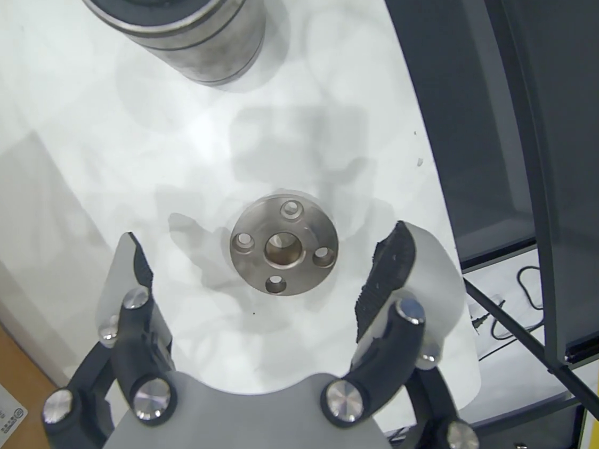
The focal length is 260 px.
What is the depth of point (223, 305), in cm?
17.2
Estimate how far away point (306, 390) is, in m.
0.060
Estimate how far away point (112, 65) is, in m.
0.126
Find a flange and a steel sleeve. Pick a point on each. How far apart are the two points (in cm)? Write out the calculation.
Flange: at (283, 259), depth ≈ 13.8 cm
Steel sleeve: at (167, 8), depth ≈ 5.9 cm
Offset in the image plane ≈ 7.9 cm
Depth offset = 13.8 - 5.9 = 7.9 cm
Straight-line distance = sqrt(offset in the image plane^2 + depth offset^2) = sqrt(7.9^2 + 7.9^2) = 11.2 cm
